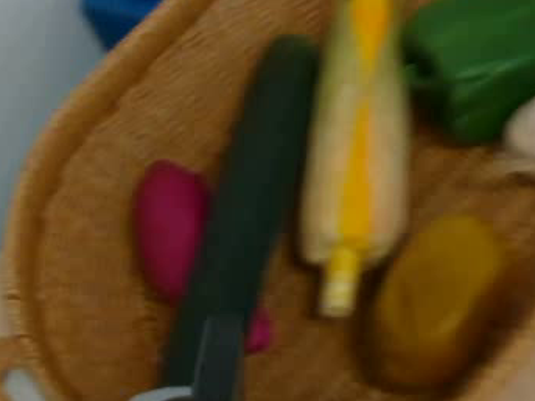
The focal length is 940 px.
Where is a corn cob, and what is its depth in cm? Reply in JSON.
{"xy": [356, 157], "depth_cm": 47.6}
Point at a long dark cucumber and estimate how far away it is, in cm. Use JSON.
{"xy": [248, 201], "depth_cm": 46.0}
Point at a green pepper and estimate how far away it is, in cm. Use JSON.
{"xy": [487, 56], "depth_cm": 47.6}
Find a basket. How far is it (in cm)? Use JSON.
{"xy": [52, 195], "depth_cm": 49.7}
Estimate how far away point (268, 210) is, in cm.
46.2
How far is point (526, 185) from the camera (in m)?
0.511
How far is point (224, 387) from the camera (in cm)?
14.9
